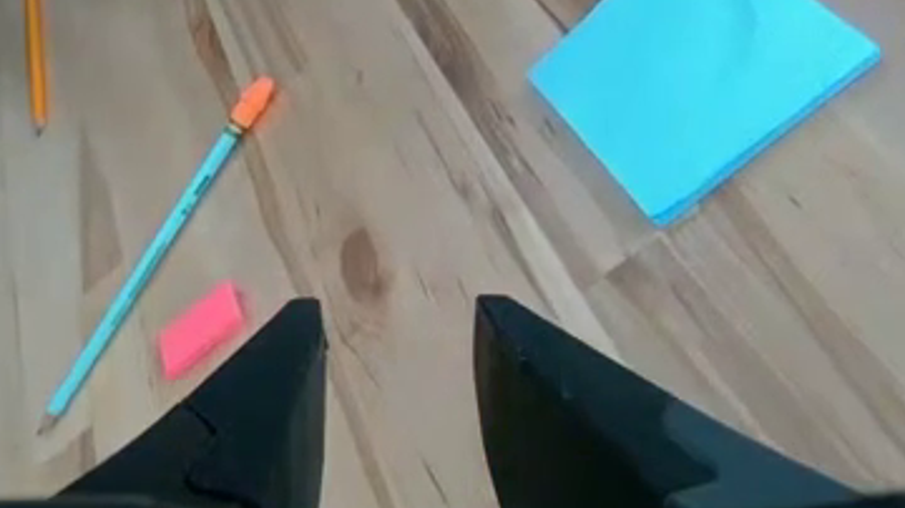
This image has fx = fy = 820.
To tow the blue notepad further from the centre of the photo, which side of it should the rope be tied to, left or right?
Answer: right
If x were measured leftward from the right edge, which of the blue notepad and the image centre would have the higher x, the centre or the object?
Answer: the centre
